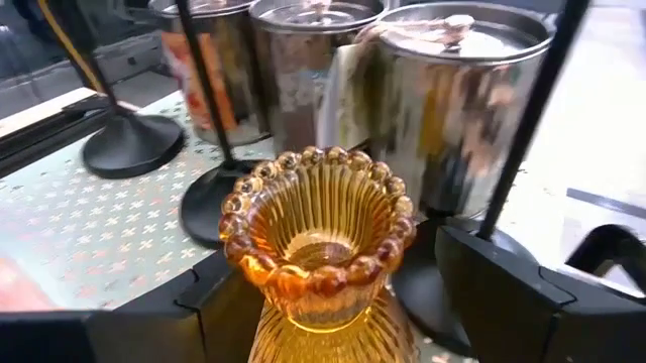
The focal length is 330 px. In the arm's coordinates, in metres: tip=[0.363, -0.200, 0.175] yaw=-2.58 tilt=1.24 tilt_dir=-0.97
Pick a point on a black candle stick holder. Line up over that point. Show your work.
Black candle stick holder: pixel (418, 283)
Where the gripper would land: (369, 316)
Offset right in the image ≈ 0.021 m
Offset up in the image ≈ 0.008 m
Image right, in the arm's axes = (cos(yaw), sin(yaw)) = (cos(-2.58), sin(-2.58)) = (-0.846, -0.533)
Image up, in the arm's axes = (-sin(yaw), cos(yaw)) = (0.533, -0.846)
Move = offset right × image right + offset up × image up = 0.021 × (-0.846, -0.533) + 0.008 × (0.533, -0.846) = (-0.014, -0.018) m
New position = tip + move = (0.363, -0.200) + (-0.014, -0.018) = (0.349, -0.218) m
Distance to move = √((-0.014)² + (-0.018)²) = 0.023 m
Lined up to begin with (within 0.02 m)? 0.023 ≥ 0.02, so no
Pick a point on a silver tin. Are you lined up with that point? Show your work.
Silver tin: pixel (451, 99)
Where the gripper would land: (369, 316)
Offset right in the image ≈ 0.038 m
Offset up in the image ≈ 0.049 m
Image right, in the arm's axes = (cos(yaw), sin(yaw)) = (cos(-2.58), sin(-2.58)) = (-0.846, -0.533)
Image up, in the arm's axes = (-sin(yaw), cos(yaw)) = (0.533, -0.846)
Move = offset right × image right + offset up × image up = 0.038 × (-0.846, -0.533) + 0.049 × (0.533, -0.846) = (-0.006, -0.062) m
New position = tip + move = (0.363, -0.200) + (-0.006, -0.062) = (0.357, -0.262) m
Distance to move = √((-0.006)² + (-0.062)²) = 0.062 m
Lined up (within 0.02 m)? 0.062 ≥ 0.02, so no
